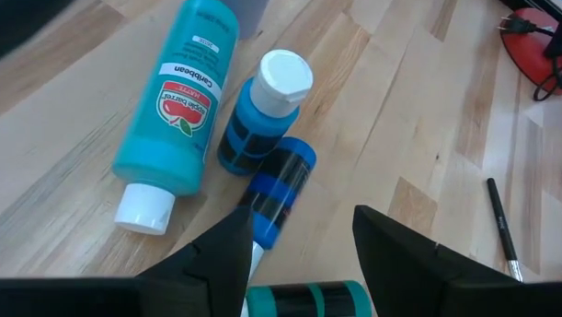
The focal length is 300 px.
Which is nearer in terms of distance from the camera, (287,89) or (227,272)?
(227,272)

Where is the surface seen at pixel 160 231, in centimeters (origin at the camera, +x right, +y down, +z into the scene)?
(-6.6, 4.0, 16.2)

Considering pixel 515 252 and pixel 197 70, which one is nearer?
pixel 197 70

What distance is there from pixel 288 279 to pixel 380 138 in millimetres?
158

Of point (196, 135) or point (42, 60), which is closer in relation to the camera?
point (196, 135)

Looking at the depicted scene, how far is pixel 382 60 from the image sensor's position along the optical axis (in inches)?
12.98

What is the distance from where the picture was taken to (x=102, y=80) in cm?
21.2

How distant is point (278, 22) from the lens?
0.296m

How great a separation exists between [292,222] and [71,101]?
6.79 inches

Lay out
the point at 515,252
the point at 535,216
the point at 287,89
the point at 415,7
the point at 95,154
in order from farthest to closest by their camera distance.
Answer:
the point at 415,7 → the point at 535,216 → the point at 515,252 → the point at 95,154 → the point at 287,89

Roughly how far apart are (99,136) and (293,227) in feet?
0.480

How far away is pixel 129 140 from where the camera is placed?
161 millimetres

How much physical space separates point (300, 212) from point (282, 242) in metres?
0.027

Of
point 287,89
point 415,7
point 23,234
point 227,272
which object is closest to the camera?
point 227,272

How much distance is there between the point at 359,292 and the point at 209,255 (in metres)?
0.151

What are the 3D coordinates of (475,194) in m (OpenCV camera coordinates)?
(0.198, 0.037, 0.300)

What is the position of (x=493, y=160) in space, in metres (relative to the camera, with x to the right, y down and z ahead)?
(0.240, 0.003, 0.332)

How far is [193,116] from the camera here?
0.572 feet

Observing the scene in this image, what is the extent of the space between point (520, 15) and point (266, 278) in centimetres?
53.5

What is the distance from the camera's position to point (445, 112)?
334 millimetres

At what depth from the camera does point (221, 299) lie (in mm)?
64

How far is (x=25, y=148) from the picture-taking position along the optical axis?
0.586 ft

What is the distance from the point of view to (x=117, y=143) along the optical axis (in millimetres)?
199
